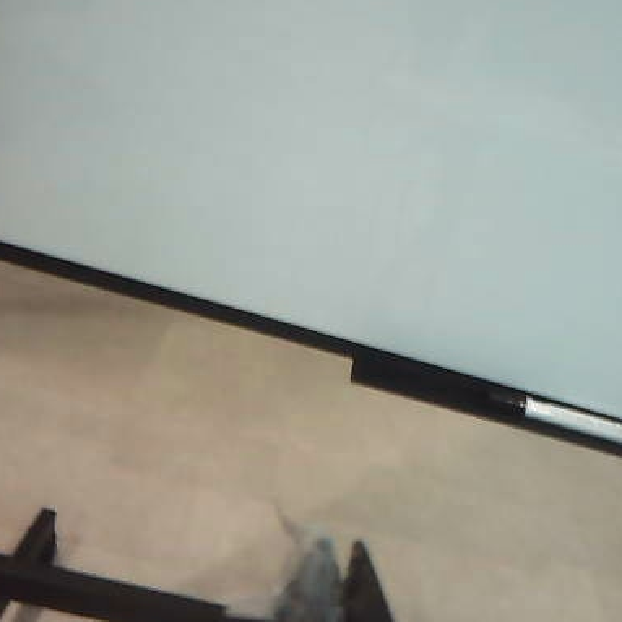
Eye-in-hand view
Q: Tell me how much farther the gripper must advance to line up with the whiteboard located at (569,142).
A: roughly 406 mm
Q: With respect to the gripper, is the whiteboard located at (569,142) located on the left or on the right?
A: right
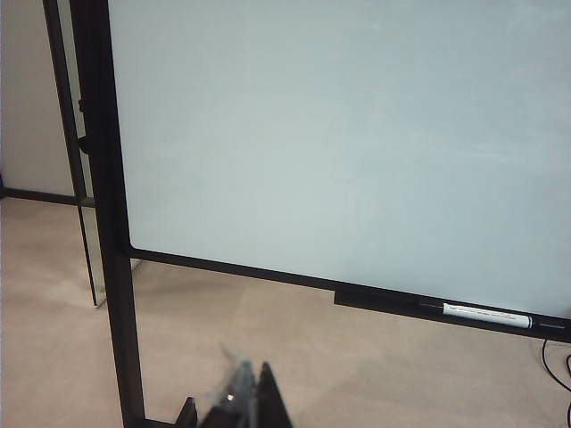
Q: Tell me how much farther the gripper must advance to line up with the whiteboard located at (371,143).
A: roughly 384 mm
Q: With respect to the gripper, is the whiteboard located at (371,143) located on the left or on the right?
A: right
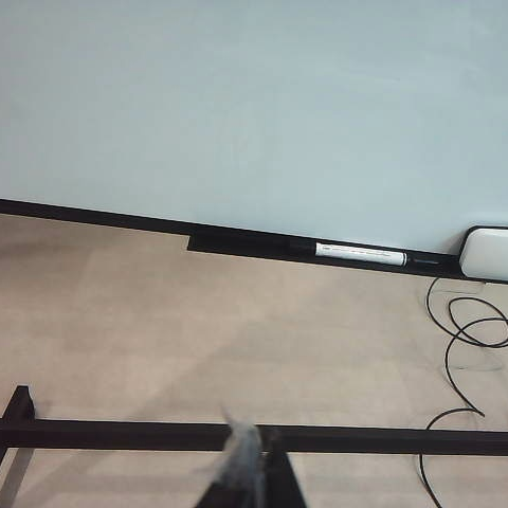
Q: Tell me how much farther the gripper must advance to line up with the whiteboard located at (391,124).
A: roughly 418 mm
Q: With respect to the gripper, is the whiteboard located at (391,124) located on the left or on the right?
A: right
